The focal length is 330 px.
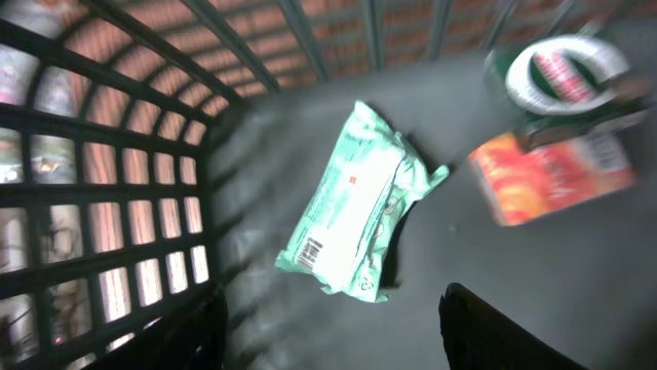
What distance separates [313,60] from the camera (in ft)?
0.665

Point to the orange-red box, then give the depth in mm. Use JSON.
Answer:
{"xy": [555, 180], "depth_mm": 193}

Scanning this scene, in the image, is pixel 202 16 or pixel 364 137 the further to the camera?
pixel 364 137

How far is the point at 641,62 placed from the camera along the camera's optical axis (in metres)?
0.207

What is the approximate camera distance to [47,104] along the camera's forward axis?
14.6cm

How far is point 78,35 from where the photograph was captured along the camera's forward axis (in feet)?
0.469

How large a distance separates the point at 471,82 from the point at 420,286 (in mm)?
144

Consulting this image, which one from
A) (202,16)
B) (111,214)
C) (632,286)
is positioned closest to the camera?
(202,16)

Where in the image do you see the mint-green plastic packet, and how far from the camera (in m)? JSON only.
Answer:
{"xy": [353, 200], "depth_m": 0.213}

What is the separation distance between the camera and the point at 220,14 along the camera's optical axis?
0.151 m

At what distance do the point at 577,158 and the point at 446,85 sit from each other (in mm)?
92

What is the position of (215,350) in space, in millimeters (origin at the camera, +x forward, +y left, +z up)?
(89, 31, -44)

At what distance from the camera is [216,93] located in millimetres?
223

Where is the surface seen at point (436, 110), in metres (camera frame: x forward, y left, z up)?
(0.232, -0.073, 0.052)

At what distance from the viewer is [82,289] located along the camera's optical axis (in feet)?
0.510

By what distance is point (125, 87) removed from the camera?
17.4 centimetres

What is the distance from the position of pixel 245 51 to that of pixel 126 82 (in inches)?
2.52

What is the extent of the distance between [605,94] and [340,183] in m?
0.155

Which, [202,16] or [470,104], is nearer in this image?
[202,16]
